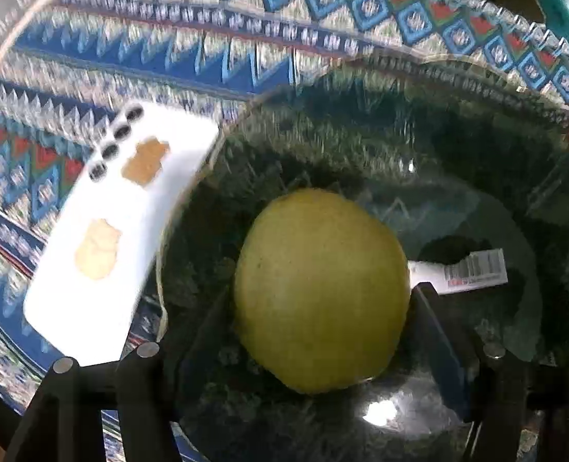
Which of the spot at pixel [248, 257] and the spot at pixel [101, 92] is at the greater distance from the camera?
The spot at pixel [101, 92].
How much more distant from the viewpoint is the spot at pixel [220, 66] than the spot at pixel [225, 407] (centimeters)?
5.5 centimetres.
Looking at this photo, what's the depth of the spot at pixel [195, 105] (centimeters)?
18.5 centimetres.
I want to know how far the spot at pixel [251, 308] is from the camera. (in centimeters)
9.4 centimetres.
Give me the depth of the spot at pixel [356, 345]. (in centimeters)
9.0 centimetres.
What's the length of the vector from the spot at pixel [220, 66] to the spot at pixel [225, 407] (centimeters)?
20.2 centimetres.
